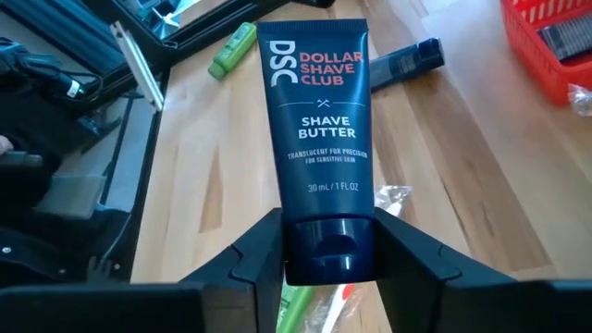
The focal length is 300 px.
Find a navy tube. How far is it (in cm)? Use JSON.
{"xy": [313, 50], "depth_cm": 9.7}
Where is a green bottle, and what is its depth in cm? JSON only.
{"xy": [228, 55], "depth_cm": 44.4}
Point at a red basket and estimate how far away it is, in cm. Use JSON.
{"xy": [553, 79], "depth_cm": 21.1}
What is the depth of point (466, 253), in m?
0.216
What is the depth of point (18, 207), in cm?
60.3
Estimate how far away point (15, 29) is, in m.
1.915
